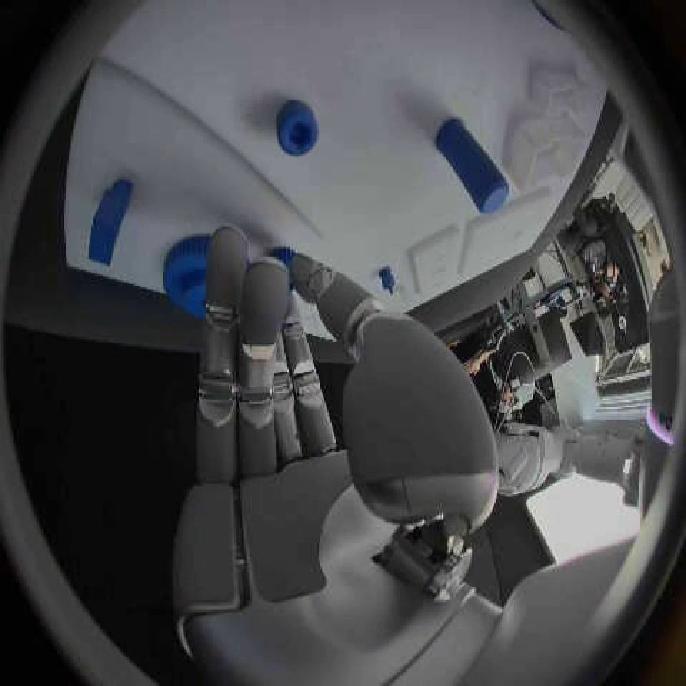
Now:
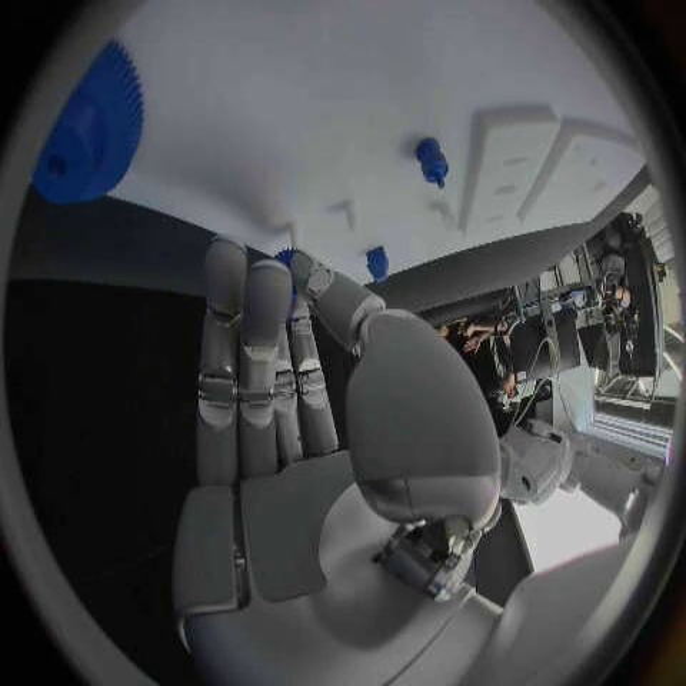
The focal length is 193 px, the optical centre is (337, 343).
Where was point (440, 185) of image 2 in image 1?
[391, 291]
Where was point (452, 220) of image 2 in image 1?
[411, 291]
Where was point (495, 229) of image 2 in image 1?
[445, 285]
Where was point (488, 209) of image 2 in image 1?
[432, 280]
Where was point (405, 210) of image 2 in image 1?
[378, 296]
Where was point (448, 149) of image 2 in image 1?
[396, 266]
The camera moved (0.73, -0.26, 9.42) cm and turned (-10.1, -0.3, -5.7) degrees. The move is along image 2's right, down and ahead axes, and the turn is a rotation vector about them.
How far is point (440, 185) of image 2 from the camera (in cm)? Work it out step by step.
Match in image 1: (391, 291)
Lens distortion: too large to triangulate
Estimated depth ≈ 7.5 cm
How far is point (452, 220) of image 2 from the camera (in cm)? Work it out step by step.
Match in image 1: (411, 291)
Lens distortion: too large to triangulate
Estimated depth ≈ 13.8 cm
